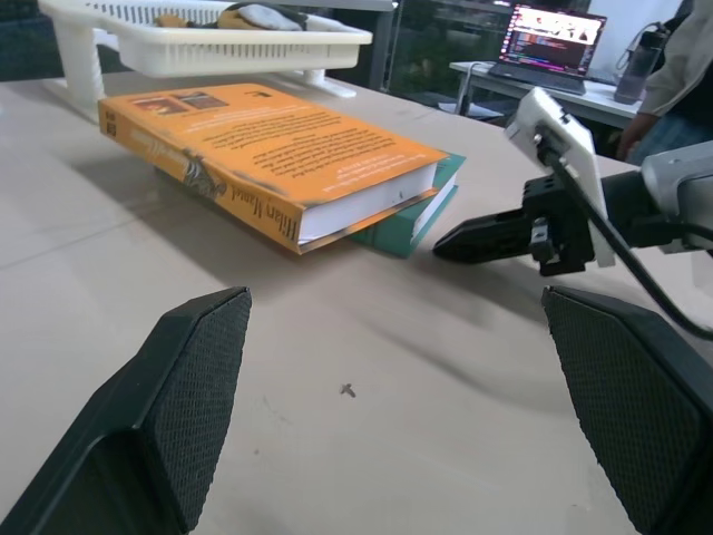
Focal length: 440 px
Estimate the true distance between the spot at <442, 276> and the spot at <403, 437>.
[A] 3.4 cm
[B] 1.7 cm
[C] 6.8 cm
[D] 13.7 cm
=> [D] 13.7 cm
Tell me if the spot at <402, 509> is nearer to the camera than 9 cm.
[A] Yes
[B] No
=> [B] No
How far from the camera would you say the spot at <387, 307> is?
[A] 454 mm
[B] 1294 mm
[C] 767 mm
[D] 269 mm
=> [D] 269 mm
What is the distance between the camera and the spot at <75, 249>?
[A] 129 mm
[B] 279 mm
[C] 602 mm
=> [B] 279 mm
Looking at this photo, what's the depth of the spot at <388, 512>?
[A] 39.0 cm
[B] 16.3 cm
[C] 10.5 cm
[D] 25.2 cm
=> [B] 16.3 cm
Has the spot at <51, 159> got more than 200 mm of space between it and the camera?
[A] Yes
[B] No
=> [A] Yes
